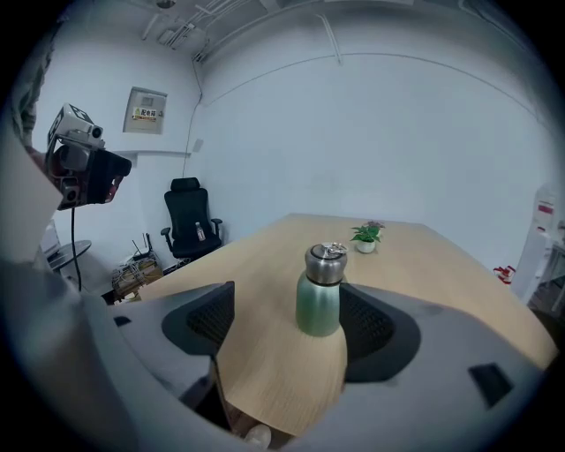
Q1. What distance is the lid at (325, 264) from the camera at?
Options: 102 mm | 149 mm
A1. 149 mm

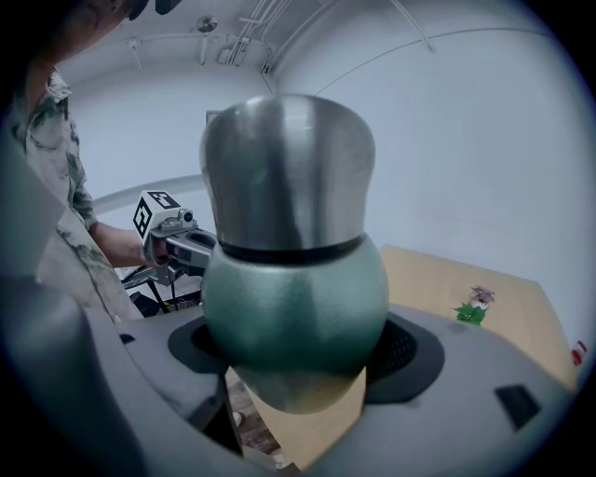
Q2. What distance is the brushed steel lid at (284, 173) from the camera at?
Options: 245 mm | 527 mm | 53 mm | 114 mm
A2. 53 mm

